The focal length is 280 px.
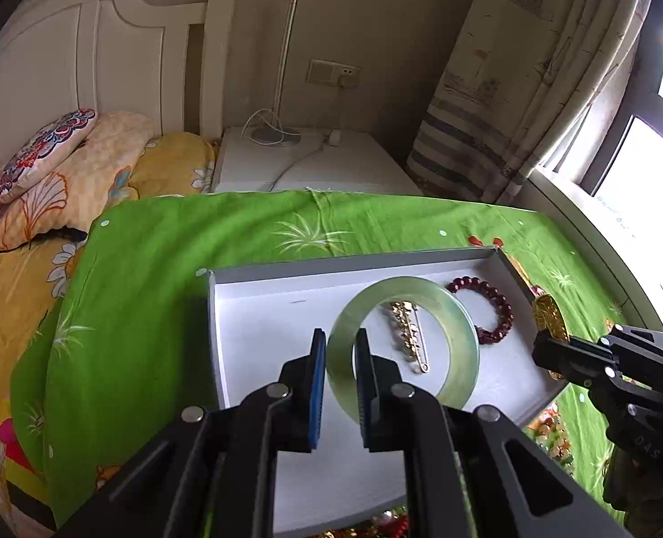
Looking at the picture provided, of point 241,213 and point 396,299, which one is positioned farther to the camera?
point 241,213

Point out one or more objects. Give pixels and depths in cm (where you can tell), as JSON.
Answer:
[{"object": "white nightstand", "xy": [306, 162], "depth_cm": 67.8}, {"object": "green patterned cloth", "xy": [162, 261], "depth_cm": 21.3}, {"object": "white tray", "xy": [261, 324], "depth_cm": 19.3}, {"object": "pale green jade bangle", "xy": [459, 333]}, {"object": "gold clip", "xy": [407, 329], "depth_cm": 20.8}, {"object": "dark red bead bracelet", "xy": [498, 304]}]

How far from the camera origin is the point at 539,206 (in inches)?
20.61

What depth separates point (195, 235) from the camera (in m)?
0.240

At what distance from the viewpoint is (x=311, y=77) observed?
74.0cm

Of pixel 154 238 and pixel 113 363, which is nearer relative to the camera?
pixel 113 363

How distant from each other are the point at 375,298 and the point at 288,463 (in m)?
0.110

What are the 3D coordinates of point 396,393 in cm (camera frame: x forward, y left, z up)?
(7.6, -1.9, -3.8)

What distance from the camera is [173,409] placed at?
0.138 metres

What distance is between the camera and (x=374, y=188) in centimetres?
64.9

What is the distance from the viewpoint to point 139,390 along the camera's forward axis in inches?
5.45

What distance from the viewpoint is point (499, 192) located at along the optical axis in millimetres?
574

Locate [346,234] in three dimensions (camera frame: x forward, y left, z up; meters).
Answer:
(0.283, -0.015, 0.035)

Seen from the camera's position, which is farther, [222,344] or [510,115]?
[510,115]

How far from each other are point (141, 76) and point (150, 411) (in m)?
0.897

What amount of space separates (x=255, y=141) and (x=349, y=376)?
0.774 meters

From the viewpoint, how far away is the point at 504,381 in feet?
0.632

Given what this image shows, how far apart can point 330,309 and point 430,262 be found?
0.109 m
